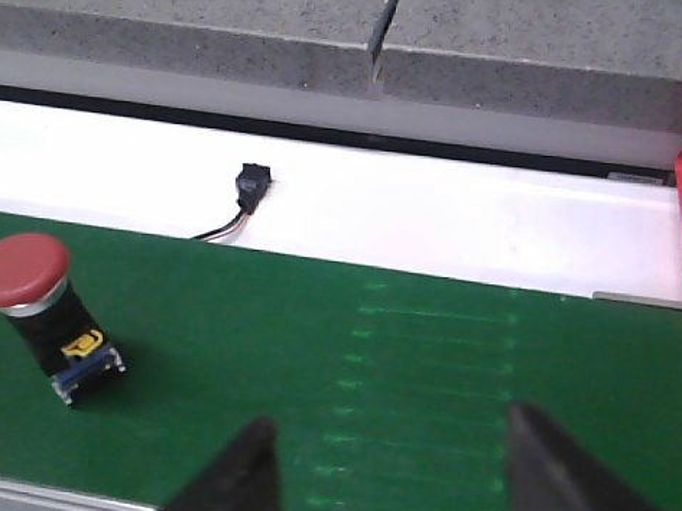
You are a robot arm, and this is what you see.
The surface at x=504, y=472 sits 30 cm from the camera.
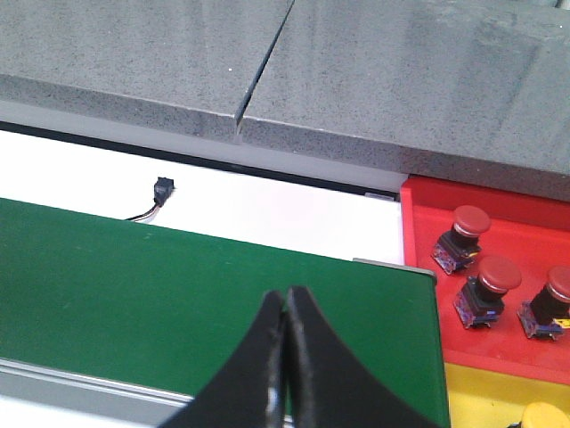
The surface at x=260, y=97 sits 56 cm from the camera.
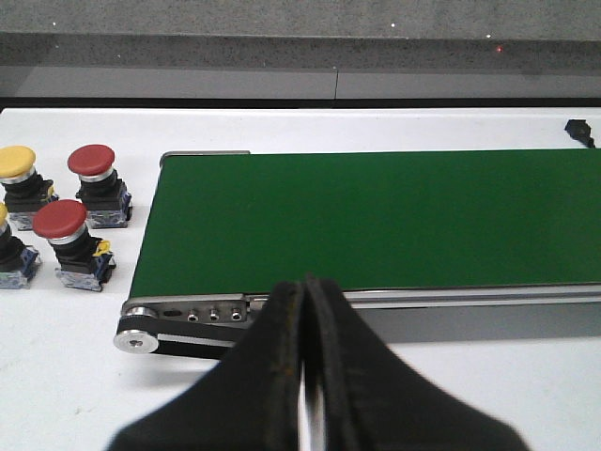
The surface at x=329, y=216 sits 36 cm from the camera.
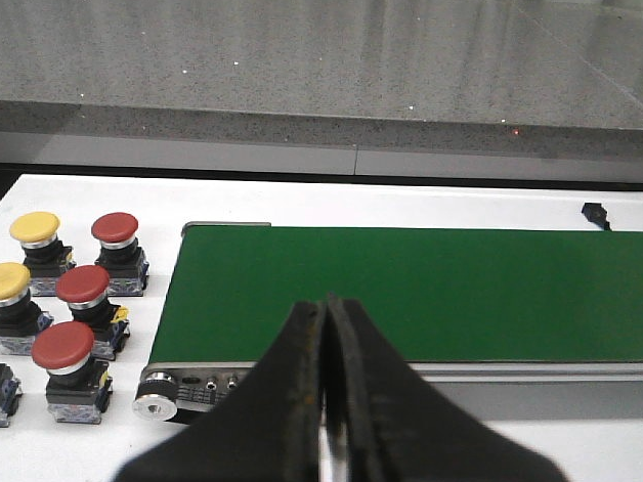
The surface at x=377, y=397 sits 8 cm from the camera.
